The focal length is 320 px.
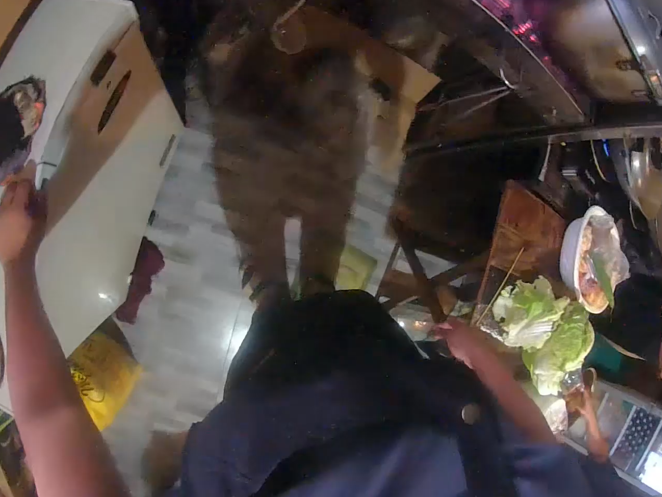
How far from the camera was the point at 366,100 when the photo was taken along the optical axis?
127.5 cm

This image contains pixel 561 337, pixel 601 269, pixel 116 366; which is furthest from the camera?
pixel 116 366

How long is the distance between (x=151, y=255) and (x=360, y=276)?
0.84 meters

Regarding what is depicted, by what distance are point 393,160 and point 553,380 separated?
103.8 centimetres

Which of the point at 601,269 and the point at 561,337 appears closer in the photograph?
the point at 561,337

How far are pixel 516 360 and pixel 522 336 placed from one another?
0.401ft

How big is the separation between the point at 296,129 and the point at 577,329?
3.844 ft

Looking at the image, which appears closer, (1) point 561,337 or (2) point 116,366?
(1) point 561,337

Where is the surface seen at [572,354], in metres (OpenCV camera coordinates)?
(0.600, 0.251, 0.596)

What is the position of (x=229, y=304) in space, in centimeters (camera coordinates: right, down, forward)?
(-39.5, 21.0, 118.6)

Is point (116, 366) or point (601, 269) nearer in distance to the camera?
point (601, 269)

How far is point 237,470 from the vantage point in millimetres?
154

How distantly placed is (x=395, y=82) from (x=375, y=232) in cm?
70.0

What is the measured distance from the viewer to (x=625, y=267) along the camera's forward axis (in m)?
0.71

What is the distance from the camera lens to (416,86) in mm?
1296

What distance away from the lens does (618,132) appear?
0.53 m

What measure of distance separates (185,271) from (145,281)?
168mm

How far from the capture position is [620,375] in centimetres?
141.2

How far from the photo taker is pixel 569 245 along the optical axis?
0.73 meters

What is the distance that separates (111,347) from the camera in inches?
34.01

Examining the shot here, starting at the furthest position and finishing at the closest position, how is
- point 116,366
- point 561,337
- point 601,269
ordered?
point 116,366
point 601,269
point 561,337

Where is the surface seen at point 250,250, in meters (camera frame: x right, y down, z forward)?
(-0.311, 0.003, 1.212)

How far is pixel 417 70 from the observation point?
1275 mm
